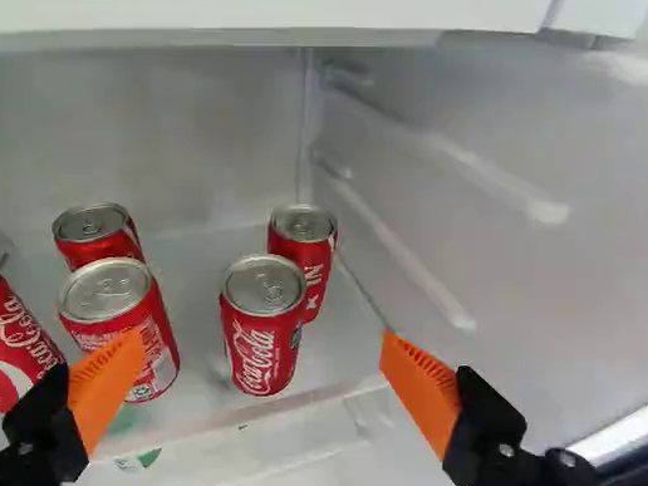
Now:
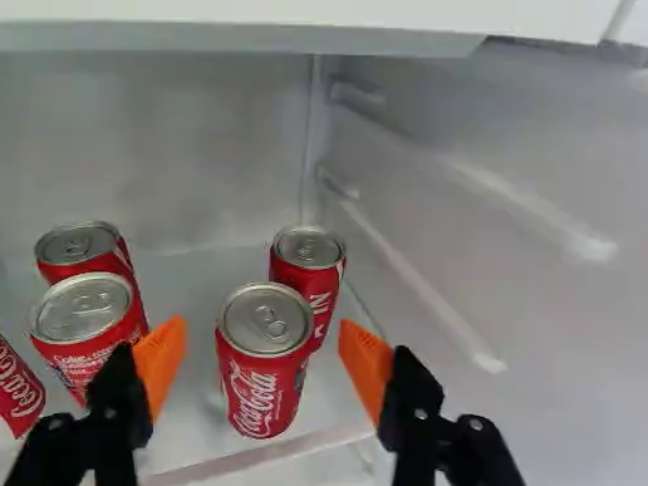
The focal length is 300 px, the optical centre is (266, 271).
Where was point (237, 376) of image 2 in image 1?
[240, 335]
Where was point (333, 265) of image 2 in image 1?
[325, 238]
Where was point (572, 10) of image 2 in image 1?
[511, 6]
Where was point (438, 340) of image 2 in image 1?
[422, 307]
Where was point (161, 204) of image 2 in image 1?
[163, 187]
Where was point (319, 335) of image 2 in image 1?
[314, 306]
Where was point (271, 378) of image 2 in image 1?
[269, 336]
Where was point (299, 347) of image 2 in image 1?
[293, 307]
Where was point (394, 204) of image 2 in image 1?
[383, 182]
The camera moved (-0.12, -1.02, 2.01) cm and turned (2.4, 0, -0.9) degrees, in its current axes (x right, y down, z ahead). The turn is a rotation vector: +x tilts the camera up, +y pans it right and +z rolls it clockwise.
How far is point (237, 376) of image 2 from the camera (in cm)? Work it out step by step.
In image 1: (240, 335)
Lens distortion: small
With the camera's turn undone = (240, 335) rotated by (-2.4, 0, 0.9) degrees = (239, 348)
Shift in y = 348 - 376 = -28 px
Pixels from centre = 348 - 271 = 77 px
Depth = (focal length × move down - pixels from centre × move ahead) / shift = (300 × (-1.02) - 77 × 2.01) / (-28) = (-306 - 154.77) / (-28) = -460.77 / (-28) = 16.5 cm
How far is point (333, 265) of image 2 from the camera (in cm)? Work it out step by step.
In image 1: (325, 238)
Lens distortion: small
With the camera's turn undone = (325, 238) rotated by (-2.4, 0, 0.9) degrees = (325, 252)
Shift in y = 252 - 265 = -13 px
Pixels from centre = 252 - 271 = -19 px
Depth = (focal length × move down - pixels from centre × move ahead) / shift = (300 × (-1.02) - (-19) × 2.01) / (-13) = (-306 - (-38.19)) / (-13) = -267.81 / (-13) = 20.6 cm
